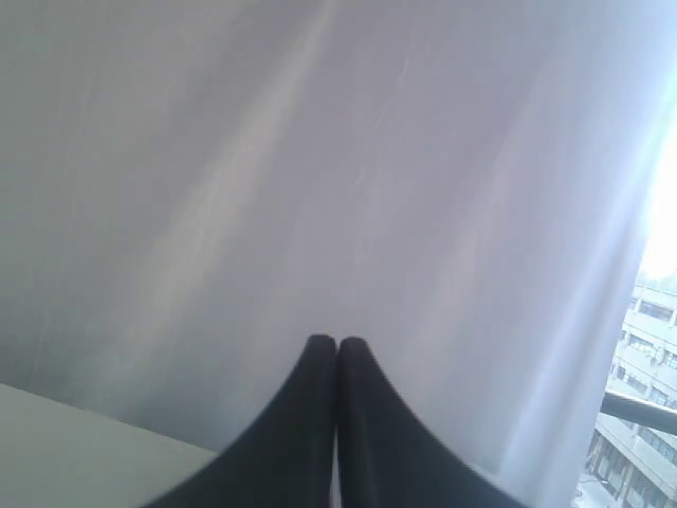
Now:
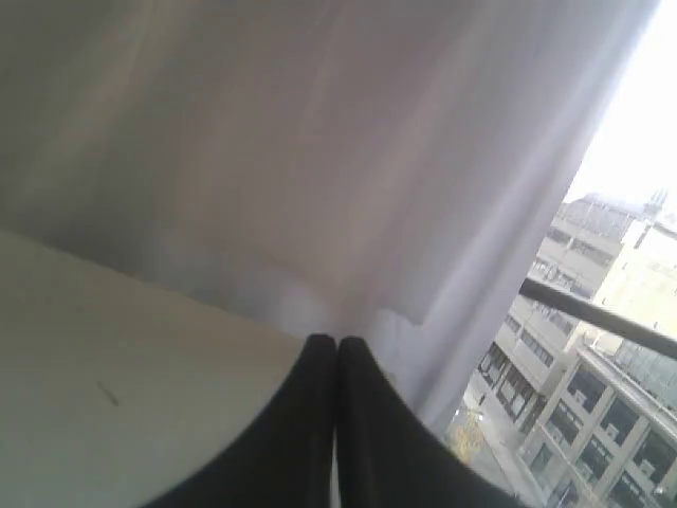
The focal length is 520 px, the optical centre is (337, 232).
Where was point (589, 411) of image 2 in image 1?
out of view
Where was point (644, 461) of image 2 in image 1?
out of view
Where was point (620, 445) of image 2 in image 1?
out of view
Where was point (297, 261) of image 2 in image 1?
hidden
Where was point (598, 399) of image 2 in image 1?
out of view
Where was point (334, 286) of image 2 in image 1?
hidden
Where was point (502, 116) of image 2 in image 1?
[537, 281]
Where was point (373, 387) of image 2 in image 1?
on the gripper
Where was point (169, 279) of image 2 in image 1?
hidden
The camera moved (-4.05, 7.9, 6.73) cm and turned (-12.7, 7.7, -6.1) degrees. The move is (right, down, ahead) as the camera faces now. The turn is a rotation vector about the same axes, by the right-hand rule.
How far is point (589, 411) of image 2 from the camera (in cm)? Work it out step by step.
In image 1: out of view, so can't triangulate
Estimated depth ≈ 211.1 cm
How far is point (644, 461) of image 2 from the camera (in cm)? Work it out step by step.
In image 1: out of view, so can't triangulate
Estimated depth ≈ 186.6 cm
